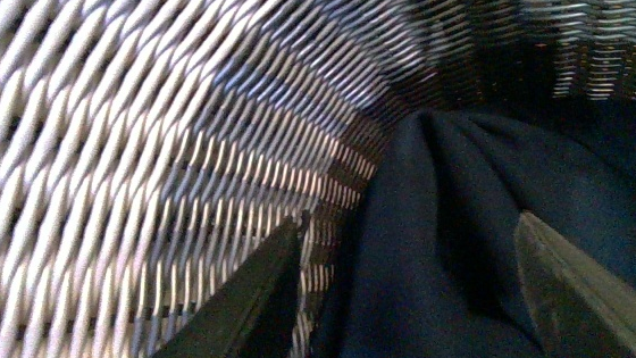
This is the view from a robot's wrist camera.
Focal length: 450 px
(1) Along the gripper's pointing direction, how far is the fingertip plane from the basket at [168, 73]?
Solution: About 0.106 meters.
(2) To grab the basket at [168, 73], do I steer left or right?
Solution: Left.
